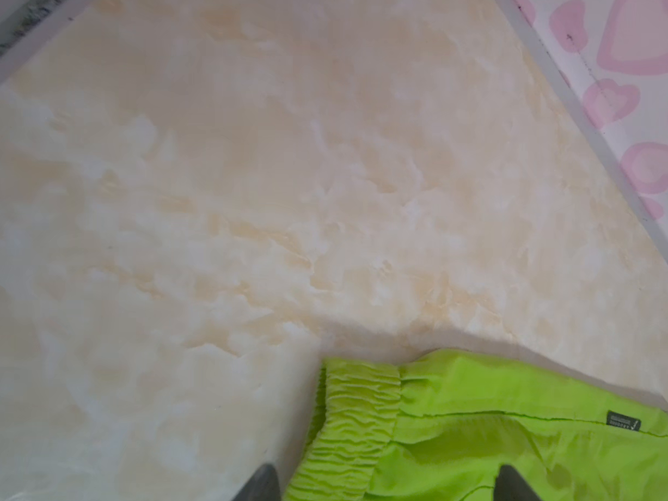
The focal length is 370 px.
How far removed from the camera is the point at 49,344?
0.182 meters

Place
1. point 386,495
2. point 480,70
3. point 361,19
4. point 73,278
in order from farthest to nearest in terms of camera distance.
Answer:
point 480,70 > point 361,19 > point 386,495 > point 73,278

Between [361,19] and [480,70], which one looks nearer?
[361,19]

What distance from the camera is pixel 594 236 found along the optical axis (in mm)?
290

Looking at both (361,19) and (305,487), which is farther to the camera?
(361,19)

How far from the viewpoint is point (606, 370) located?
0.963 ft

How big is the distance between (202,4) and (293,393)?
19.9 cm

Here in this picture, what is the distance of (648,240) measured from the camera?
31.2cm

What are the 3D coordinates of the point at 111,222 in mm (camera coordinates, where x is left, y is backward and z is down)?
(102, -191, -11)

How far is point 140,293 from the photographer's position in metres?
0.192

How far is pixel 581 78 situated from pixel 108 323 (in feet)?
1.222

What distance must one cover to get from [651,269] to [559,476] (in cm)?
20.6

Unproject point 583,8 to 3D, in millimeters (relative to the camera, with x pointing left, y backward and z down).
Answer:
(-186, -260, -168)

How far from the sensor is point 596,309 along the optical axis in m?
0.290

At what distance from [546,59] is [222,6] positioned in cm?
24.0

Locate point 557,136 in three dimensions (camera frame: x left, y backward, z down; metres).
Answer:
(-0.181, -0.279, -0.086)

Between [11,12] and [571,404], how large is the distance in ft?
1.300

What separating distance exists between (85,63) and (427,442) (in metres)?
0.257

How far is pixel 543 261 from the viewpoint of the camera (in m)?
0.272

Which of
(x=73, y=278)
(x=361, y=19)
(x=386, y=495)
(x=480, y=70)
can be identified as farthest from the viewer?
(x=480, y=70)

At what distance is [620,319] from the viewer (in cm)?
29.9

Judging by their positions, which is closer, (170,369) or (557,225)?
(170,369)

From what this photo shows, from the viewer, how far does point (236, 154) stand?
208 millimetres
